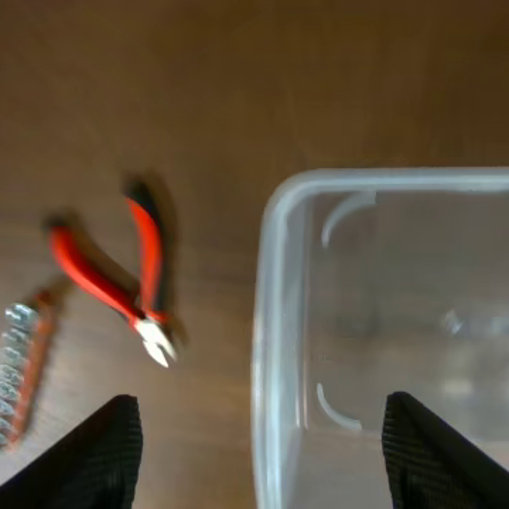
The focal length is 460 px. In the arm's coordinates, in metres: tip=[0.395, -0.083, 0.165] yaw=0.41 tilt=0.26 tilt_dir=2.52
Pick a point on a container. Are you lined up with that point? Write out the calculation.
Container: at (498, 290)
Spot straight below the gripper: (304, 244)
Offset right in the image ≈ 0.109 m
Offset up in the image ≈ -0.022 m
Image right, in the arm's axes = (cos(yaw), sin(yaw)) = (cos(0.41), sin(0.41)) = (0.917, 0.399)
Image up, in the arm's axes = (-sin(yaw), cos(yaw)) = (-0.399, 0.917)
Move = offset right · image right + offset up · image up = 0.109 · (0.917, 0.399) + (-0.022) · (-0.399, 0.917) = (0.109, 0.023) m
Goal = tip + move = (0.395, -0.083) + (0.109, 0.023) = (0.504, -0.060) m
Distance to move = √(0.109² + 0.023²) = 0.111 m
Lined up (within 0.02 m)? 0.111 ≥ 0.02, so no
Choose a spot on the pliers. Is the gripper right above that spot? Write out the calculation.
Pliers: at (143, 313)
Spot straight below the gripper: (304, 244)
Offset right in the image ≈ -0.095 m
Offset up in the image ≈ -0.046 m
Image right, in the arm's axes = (cos(yaw), sin(yaw)) = (cos(0.41), sin(0.41)) = (0.917, 0.399)
Image up, in the arm's axes = (-sin(yaw), cos(yaw)) = (-0.399, 0.917)
Move = offset right · image right + offset up · image up = -0.095 · (0.917, 0.399) + (-0.046) · (-0.399, 0.917) = (-0.069, -0.080) m
Goal = tip + move = (0.395, -0.083) + (-0.069, -0.080) = (0.326, -0.163) m
Distance to move = √((-0.069)² + (-0.080)²) = 0.106 m
Lined up (within 0.02 m)? 0.106 ≥ 0.02, so no
